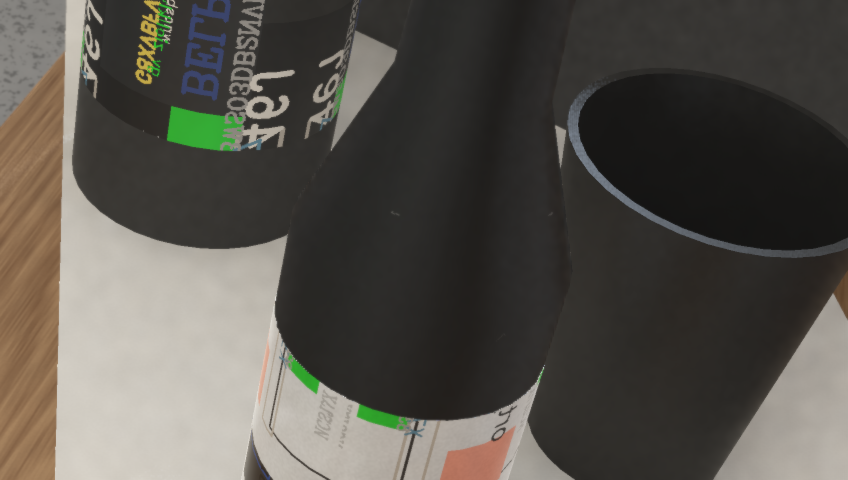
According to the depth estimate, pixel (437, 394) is 339 mm from the camera.
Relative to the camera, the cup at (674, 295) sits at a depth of 446 mm.
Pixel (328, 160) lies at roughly 342 mm from the camera.
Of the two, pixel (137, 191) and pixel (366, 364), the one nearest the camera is pixel (366, 364).
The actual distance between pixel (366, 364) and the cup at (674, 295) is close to 135 mm.
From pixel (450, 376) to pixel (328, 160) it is 50 mm.
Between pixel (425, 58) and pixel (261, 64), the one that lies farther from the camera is pixel (261, 64).
